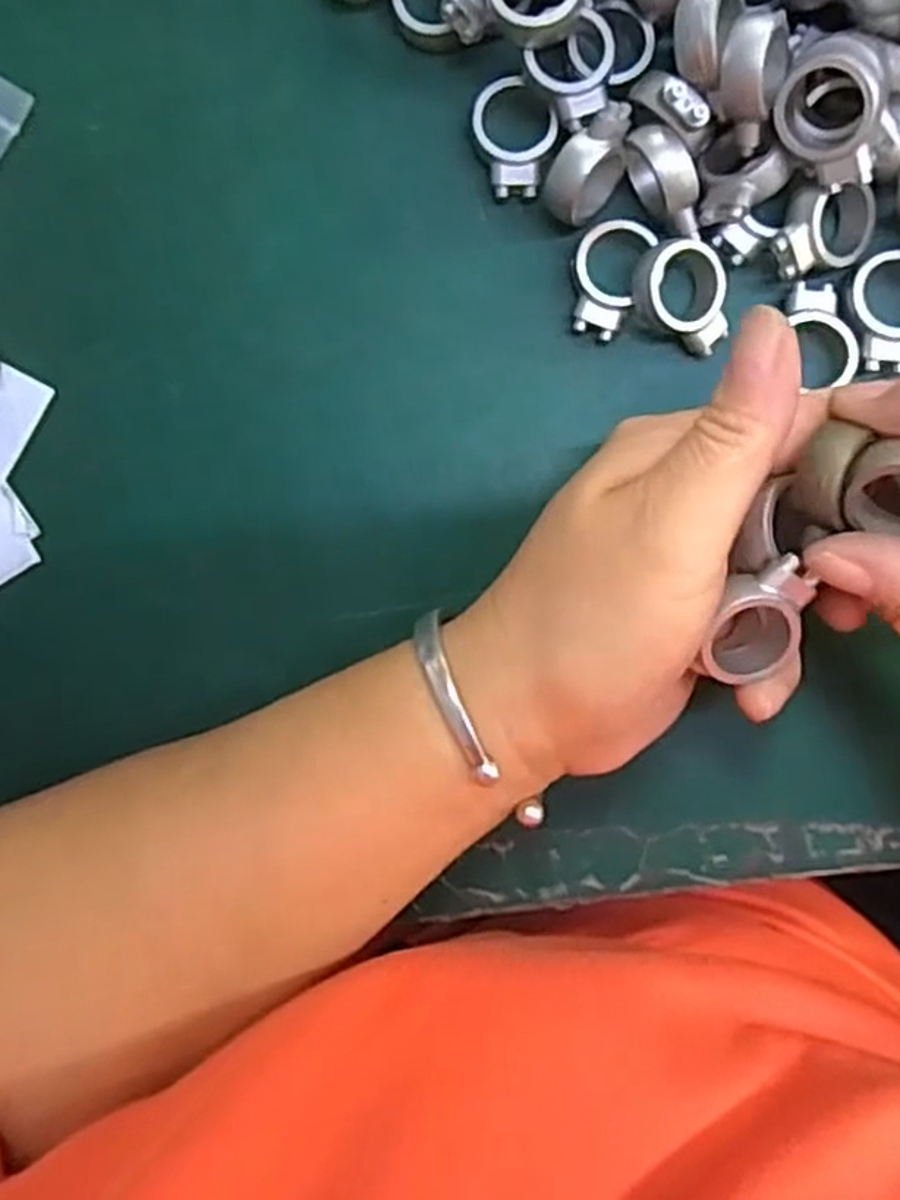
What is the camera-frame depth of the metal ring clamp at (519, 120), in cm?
27.1
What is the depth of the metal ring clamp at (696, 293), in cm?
26.2
